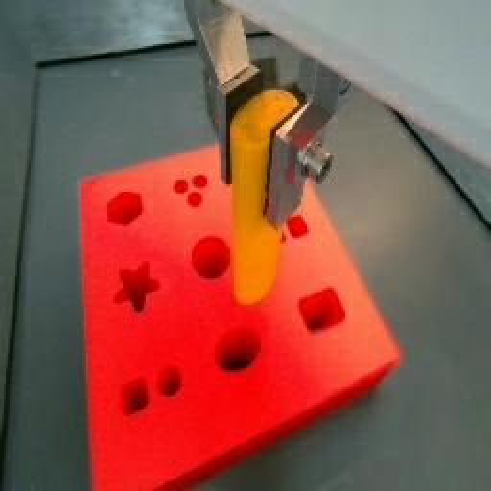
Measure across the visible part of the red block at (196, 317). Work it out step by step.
Physical span ≈ 23.5 cm
Endpoints: (87, 324), (374, 307)
Span in the image = √((374 - 87)² + (324 - 307)²) = 288 px
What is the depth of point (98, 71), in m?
0.49
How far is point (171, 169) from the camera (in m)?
0.32
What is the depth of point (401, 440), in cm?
25.3
